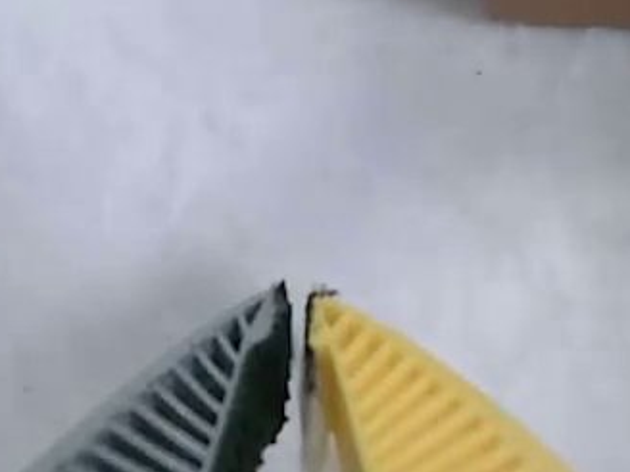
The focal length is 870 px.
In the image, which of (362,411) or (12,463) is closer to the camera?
(362,411)

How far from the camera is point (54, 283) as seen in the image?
18.0 cm

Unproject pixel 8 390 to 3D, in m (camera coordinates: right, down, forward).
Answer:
(-0.060, 0.030, 0.177)

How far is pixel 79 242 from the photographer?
18.1 cm

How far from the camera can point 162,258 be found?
0.578ft

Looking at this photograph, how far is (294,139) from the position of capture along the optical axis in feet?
0.578

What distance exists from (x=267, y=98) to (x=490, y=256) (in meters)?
0.057

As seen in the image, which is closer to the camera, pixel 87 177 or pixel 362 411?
pixel 362 411

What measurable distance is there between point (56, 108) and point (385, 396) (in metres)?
0.115

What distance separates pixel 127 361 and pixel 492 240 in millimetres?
74

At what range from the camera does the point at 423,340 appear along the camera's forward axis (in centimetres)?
16.0

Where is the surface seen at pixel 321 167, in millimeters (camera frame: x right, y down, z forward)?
(1, -14, 173)

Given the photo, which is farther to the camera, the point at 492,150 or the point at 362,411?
the point at 492,150

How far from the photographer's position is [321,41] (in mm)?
181

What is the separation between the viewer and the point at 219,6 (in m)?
0.189

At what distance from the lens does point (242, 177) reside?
0.579ft

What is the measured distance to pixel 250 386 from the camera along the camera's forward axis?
111 mm

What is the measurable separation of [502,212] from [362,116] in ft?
0.114

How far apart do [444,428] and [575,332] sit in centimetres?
6.0

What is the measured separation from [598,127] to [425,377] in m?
0.075

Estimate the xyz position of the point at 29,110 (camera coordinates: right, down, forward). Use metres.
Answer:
(-0.063, -0.028, 0.193)
